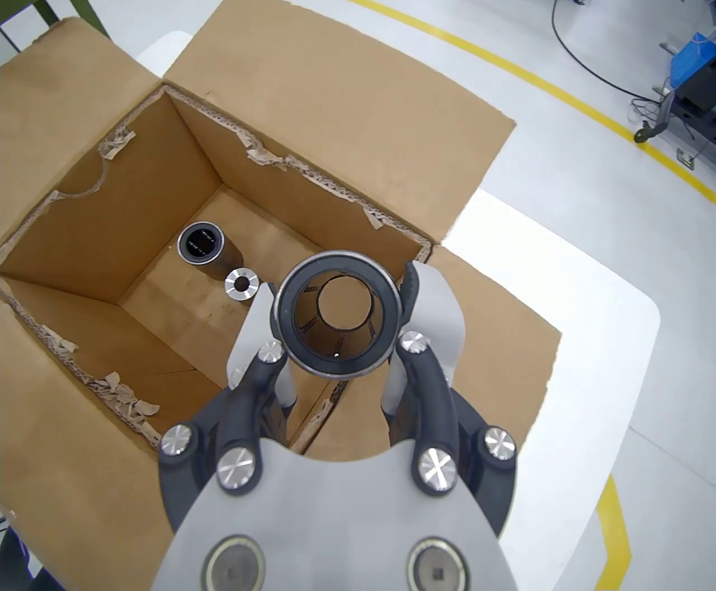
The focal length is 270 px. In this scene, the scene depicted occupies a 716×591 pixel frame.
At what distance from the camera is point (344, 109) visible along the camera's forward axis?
21.8cm

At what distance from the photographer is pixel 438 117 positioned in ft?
0.70

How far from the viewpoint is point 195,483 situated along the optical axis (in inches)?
2.46

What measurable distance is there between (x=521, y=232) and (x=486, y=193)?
8.1 cm

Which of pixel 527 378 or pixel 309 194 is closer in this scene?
pixel 527 378

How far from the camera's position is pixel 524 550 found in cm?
28.4

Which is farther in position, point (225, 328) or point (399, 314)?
point (225, 328)

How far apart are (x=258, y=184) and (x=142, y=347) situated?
0.718ft

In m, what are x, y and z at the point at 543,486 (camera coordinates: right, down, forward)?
(0.247, 0.247, 0.302)

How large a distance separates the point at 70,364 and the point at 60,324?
0.176 ft

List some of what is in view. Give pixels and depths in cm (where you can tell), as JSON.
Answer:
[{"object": "small silver metal bushing", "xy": [241, 285], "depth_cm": 30.6}, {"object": "black end ring", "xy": [303, 332]}]

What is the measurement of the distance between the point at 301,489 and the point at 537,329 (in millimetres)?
209

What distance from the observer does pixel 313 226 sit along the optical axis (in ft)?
1.03

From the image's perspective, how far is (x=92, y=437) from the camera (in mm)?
162

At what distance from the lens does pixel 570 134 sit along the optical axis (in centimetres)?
126.2

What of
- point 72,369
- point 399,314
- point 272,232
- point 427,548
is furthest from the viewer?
point 272,232

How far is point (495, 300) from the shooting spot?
19.8 cm

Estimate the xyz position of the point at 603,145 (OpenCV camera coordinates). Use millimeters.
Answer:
(1356, -744, 1251)
